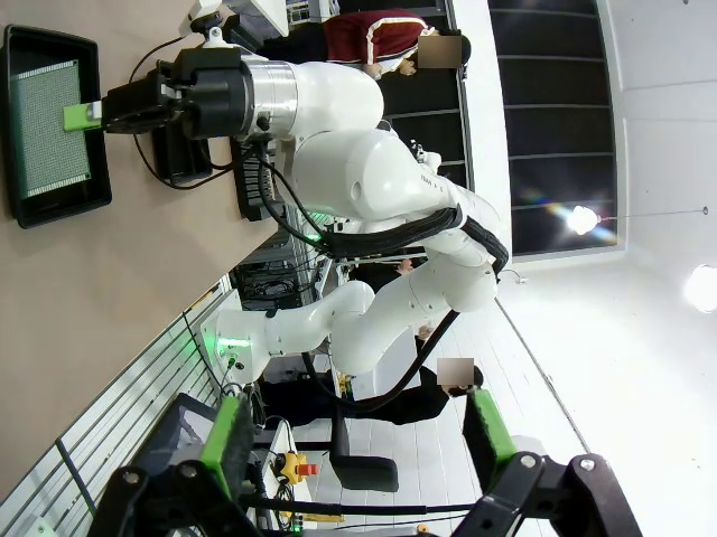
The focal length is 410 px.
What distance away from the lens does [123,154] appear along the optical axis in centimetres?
44.3

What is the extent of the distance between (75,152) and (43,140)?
3.9 centimetres

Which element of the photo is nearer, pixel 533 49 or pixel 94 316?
pixel 94 316

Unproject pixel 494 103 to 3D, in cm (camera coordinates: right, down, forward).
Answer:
(170.1, -213.6, 455.0)

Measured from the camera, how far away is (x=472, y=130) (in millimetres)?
4714

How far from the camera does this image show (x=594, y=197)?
15.850ft

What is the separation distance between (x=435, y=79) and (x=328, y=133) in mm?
4878

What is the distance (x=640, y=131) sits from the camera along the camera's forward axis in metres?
3.945

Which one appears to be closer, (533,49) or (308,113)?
(308,113)

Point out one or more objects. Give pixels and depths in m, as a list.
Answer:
- speckled BCB [52,128]: 0.280 m
- tray [18,207]: 0.252 m

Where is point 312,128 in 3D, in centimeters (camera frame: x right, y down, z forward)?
(-4.9, -15.6, 40.9)

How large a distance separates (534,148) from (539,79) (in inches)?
35.91

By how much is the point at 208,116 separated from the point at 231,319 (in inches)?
27.40

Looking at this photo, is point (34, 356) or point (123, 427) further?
point (123, 427)

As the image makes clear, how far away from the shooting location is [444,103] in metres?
4.700

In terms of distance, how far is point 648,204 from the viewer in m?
4.084

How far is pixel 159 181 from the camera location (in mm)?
531

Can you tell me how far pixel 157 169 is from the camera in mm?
528
